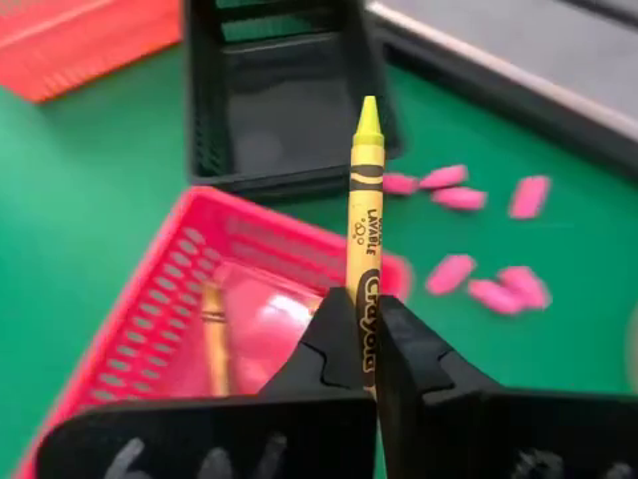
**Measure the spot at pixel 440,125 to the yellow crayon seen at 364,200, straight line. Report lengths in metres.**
The distance is about 0.209 metres.

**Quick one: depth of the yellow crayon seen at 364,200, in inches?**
The camera is 4.2 inches from the yellow crayon seen at 364,200.

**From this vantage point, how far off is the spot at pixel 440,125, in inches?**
Estimated at 11.4 inches.

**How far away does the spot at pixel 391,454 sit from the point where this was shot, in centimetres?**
Close to 8.1 centimetres.

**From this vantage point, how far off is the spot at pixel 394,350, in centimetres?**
That's 7.7 centimetres.

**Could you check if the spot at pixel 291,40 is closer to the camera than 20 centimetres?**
No.

